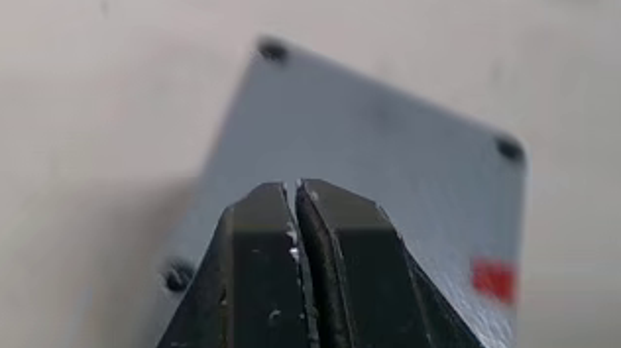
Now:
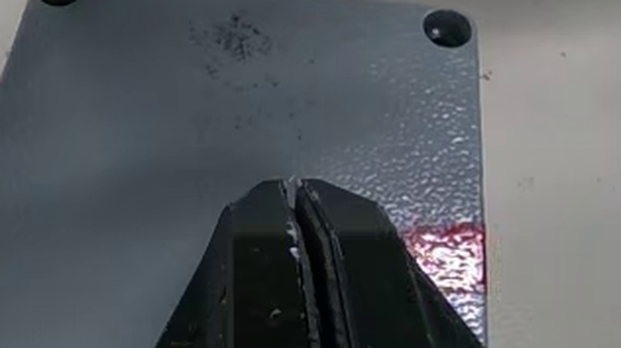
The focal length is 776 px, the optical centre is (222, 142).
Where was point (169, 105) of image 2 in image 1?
[340, 145]
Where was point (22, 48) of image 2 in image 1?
[249, 82]
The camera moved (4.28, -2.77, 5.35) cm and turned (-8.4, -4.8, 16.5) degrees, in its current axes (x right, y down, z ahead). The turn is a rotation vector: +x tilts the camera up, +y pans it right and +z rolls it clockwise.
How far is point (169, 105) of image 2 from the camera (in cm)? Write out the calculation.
In image 1: (340, 145)
Lens distortion: small
Corrected for the turn = (340, 145) rotated by (8.4, 4.8, -16.5) degrees = (388, -13)
Disparity in x = 388 - 169 = 219 px
Pixels from centre = 388 - 222 = 166 px
Depth = (focal length * move right - pixels from centre * move ahead) / disparity = (776 * 4.28 - 166 * 5.35) / 219 = (3321.28 - 888.1) / 219 = 2433.18 / 219 = 11.1 cm
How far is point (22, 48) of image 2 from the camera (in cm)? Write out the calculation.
In image 1: (249, 82)
Lens distortion: small
Corrected for the turn = (249, 82) rotated by (8.4, 4.8, -16.5) degrees = (280, -49)
Disparity in x = 280 - 22 = 258 px
Pixels from centre = 280 - 222 = 58 px
Depth = (focal length * move right - pixels from centre * move ahead) / disparity = (776 * 4.28 - 58 * 5.35) / 258 = (3321.28 - 310.3) / 258 = 3010.98 / 258 = 11.7 cm
